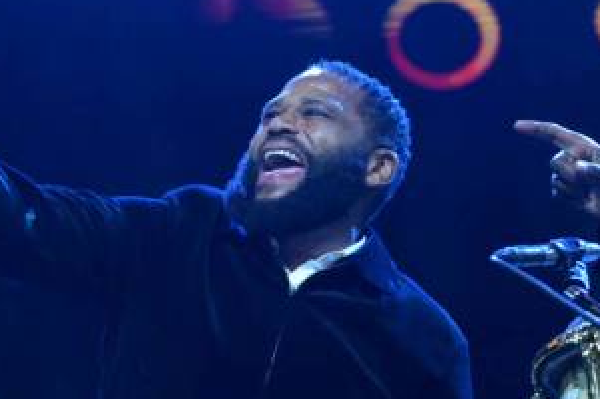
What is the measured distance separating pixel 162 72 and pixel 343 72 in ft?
2.06

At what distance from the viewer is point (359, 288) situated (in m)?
3.63

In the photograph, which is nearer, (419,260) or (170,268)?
(170,268)

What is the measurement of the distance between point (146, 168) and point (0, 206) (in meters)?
1.07

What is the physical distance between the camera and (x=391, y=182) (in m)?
4.12

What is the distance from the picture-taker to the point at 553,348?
9.19 feet

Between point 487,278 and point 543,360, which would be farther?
point 487,278

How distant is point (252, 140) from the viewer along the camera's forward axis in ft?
13.6

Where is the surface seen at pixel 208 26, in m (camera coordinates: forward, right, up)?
(4.53, -0.27, 0.51)

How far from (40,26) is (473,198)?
1.38 m

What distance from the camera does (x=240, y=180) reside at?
12.9 ft

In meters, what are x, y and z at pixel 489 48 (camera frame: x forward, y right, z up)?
(4.44, 0.56, 0.45)

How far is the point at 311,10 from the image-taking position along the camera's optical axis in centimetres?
450

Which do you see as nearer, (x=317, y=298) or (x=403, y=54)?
(x=317, y=298)

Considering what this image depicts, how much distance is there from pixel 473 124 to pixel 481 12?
13.2 inches

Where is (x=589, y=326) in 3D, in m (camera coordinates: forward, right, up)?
(2.68, 0.52, -0.23)

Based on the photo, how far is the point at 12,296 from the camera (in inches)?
168

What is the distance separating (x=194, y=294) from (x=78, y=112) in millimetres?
1151

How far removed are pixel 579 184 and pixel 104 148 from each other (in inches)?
67.1

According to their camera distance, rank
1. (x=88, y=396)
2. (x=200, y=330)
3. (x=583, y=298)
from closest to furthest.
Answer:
(x=583, y=298), (x=200, y=330), (x=88, y=396)

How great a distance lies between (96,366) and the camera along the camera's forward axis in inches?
167

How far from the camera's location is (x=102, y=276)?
3661mm

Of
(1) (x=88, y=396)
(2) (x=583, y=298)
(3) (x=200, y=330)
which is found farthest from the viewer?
(1) (x=88, y=396)
